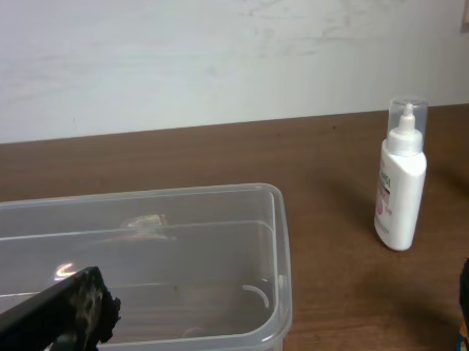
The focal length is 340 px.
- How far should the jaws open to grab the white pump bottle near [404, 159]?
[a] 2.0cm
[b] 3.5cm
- b
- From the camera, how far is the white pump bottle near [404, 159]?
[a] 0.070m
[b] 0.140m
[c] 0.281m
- c
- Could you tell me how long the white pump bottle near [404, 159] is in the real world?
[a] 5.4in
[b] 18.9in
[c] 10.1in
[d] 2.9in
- a
